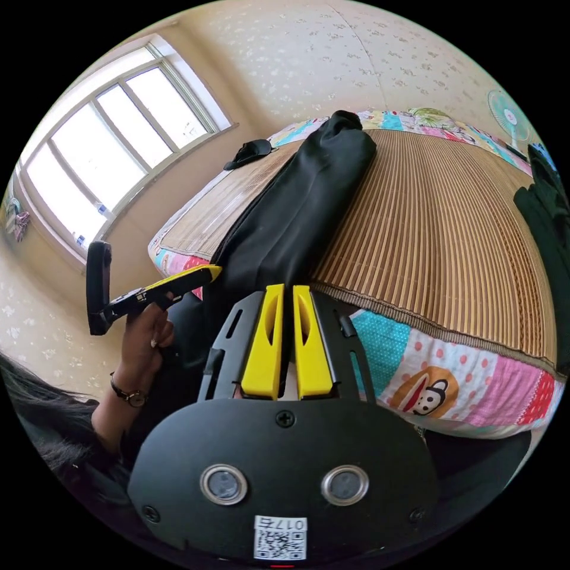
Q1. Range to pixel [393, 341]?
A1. 5.0 inches

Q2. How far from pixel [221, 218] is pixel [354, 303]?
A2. 15.4 inches

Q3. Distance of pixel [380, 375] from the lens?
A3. 4.9 inches

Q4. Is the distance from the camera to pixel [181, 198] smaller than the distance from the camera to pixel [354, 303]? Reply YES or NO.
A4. NO

